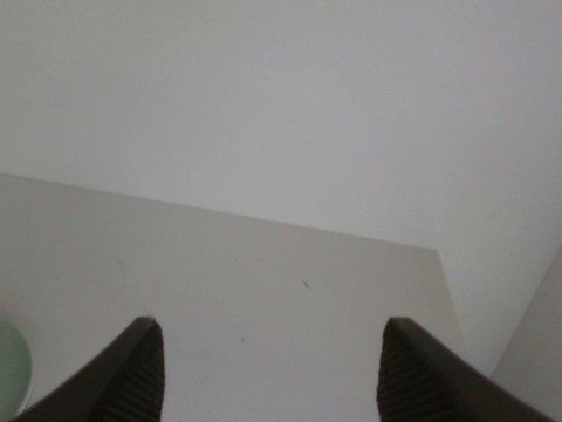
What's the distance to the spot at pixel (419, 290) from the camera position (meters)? roughly 0.644 meters
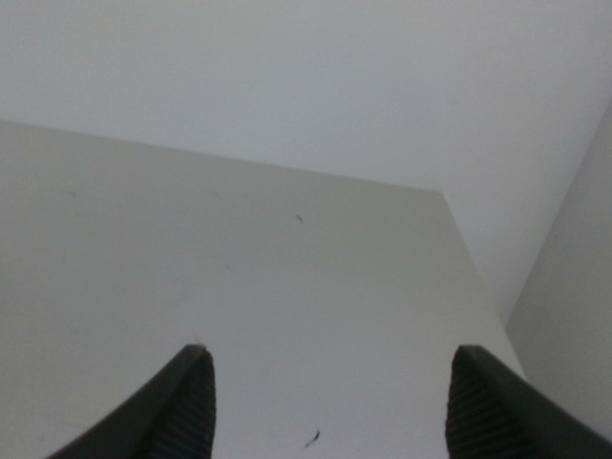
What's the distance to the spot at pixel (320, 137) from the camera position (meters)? roughly 0.633 meters
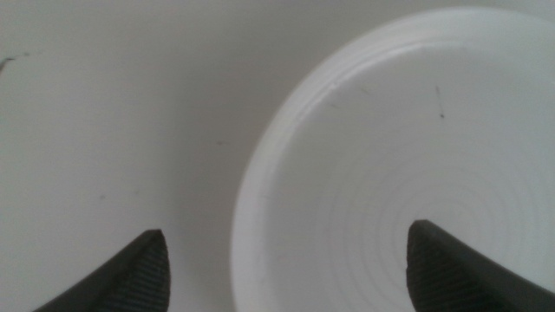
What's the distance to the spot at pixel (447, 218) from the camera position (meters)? roughly 0.178 meters
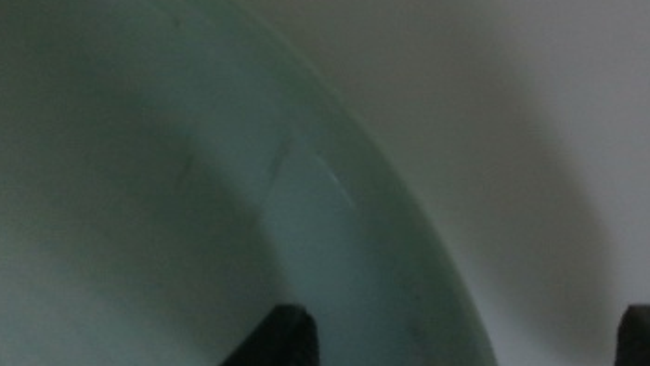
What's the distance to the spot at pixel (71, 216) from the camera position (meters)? roughly 0.128 meters
